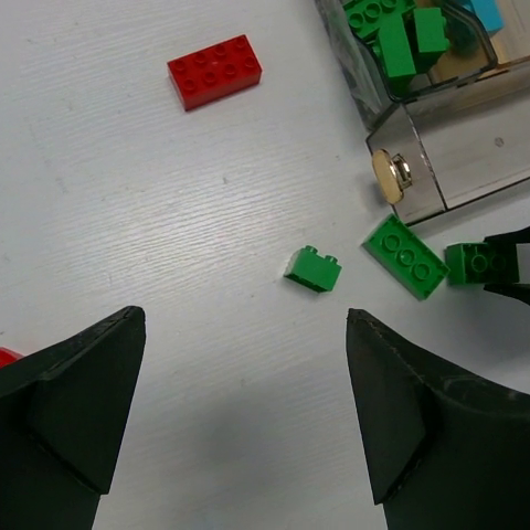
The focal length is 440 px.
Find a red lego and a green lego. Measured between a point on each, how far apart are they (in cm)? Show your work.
Red lego: at (209, 74), depth: about 31.6 cm
Green lego: at (393, 245), depth: about 33.4 cm
Gap across the image: about 18.7 cm
Depth gap = 33.4 - 31.6 = 1.8 cm
Total distance = sqrt(gap across the image^2 + depth gap^2) = sqrt(18.7^2 + 1.8^2) = 18.8 cm
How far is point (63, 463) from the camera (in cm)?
9.0
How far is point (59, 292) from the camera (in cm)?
30.8
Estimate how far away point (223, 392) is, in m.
0.32
